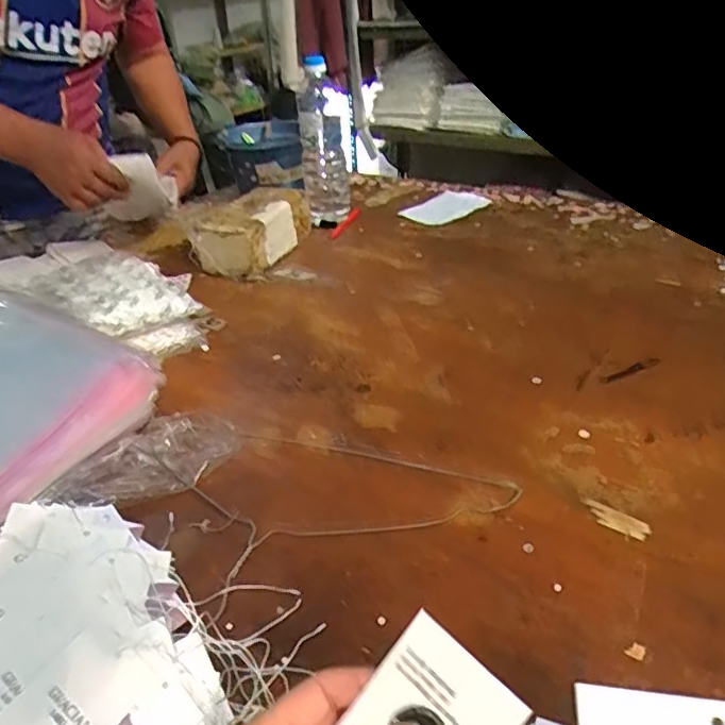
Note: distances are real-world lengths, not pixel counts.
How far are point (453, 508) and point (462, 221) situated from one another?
67.1 centimetres

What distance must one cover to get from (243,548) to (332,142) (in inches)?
29.47

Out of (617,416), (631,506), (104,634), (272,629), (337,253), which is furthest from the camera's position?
(337,253)

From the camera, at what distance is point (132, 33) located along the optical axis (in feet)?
3.559

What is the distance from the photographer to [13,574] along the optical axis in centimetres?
43.4

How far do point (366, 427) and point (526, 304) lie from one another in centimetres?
31.6

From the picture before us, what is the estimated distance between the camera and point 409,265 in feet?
3.139

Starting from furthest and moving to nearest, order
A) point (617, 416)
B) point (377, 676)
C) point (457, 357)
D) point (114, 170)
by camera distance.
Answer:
point (114, 170)
point (457, 357)
point (617, 416)
point (377, 676)

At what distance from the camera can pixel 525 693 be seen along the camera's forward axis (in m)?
0.392

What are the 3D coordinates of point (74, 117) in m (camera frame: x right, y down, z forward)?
(-0.486, -0.414, 1.056)

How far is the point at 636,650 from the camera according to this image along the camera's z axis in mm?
416

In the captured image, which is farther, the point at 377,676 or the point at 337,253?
the point at 337,253

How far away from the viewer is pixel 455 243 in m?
1.004

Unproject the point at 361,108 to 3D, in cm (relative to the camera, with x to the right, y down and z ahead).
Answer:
(-0.2, -95.4, 235.1)

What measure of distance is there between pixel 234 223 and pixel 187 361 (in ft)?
0.889

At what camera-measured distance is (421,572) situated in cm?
47.0

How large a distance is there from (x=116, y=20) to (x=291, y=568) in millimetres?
938

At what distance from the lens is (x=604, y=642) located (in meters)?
0.422

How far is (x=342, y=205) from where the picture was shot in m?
1.124

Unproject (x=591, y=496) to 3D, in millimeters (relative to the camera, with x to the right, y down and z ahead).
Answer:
(196, 115, 536)

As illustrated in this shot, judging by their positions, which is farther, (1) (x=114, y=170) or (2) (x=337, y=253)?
(2) (x=337, y=253)

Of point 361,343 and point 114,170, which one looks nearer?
point 361,343

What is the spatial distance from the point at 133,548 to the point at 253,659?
0.413 ft
